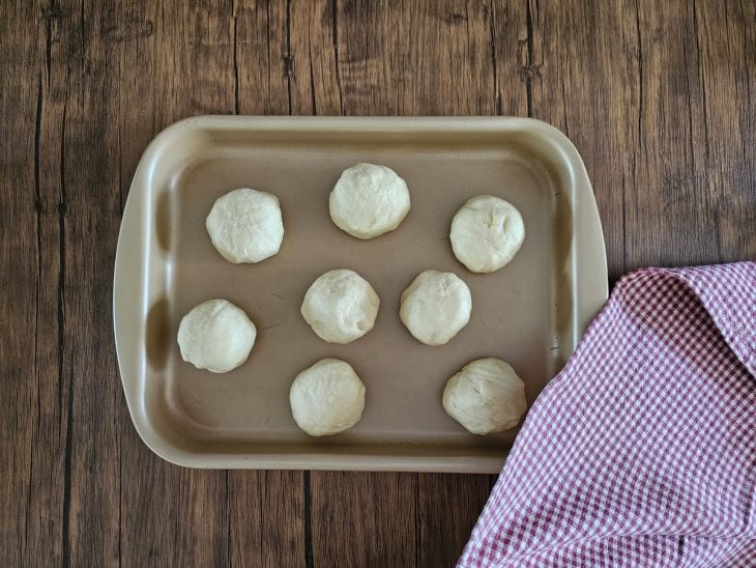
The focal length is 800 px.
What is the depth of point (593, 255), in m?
0.623
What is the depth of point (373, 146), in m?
0.661
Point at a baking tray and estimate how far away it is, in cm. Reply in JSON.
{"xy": [390, 261], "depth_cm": 65.7}
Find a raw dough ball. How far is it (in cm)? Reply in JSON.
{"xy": [369, 200], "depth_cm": 62.5}
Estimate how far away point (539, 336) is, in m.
0.649
